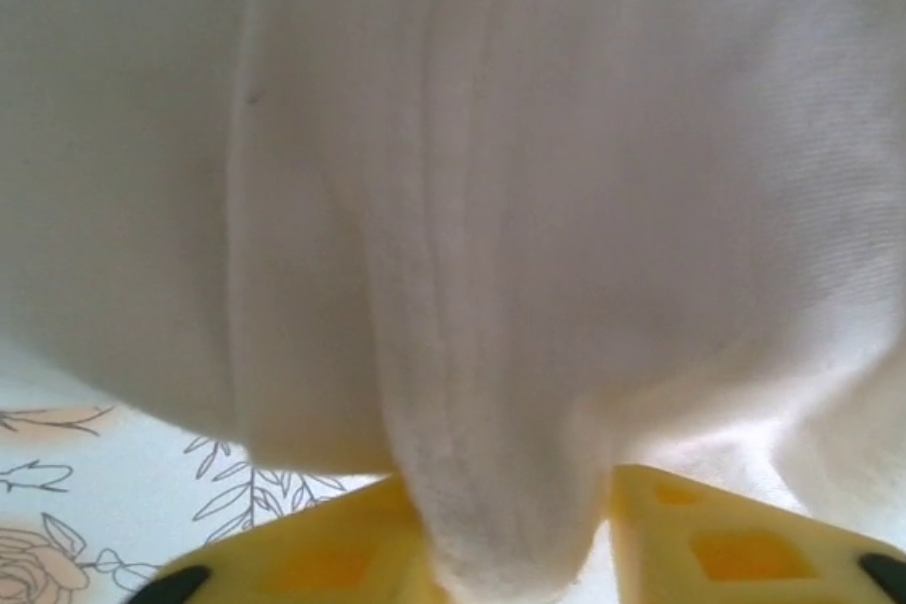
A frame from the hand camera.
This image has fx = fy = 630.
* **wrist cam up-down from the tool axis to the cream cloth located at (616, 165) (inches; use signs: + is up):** 1.9
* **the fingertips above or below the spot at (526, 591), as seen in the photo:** above
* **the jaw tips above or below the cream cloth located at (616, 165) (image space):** below
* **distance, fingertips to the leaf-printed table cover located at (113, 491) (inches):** 2.6
